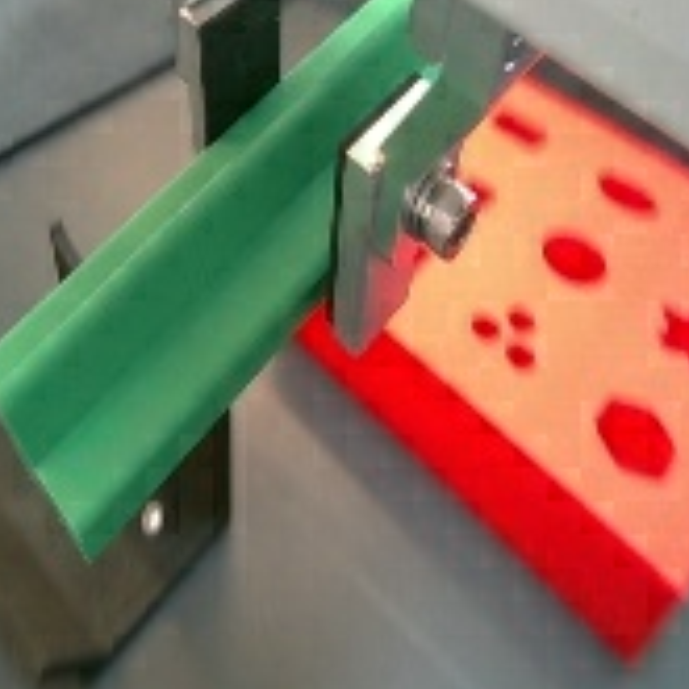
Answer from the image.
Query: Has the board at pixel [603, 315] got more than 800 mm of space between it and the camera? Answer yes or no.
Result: No.
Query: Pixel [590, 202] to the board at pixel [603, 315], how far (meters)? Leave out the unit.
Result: 0.077
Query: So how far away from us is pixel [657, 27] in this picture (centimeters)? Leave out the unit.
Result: 6.6
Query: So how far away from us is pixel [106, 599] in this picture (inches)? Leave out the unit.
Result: 11.0
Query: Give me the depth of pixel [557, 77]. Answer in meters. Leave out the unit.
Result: 0.572
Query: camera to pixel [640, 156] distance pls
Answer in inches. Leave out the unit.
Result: 17.6
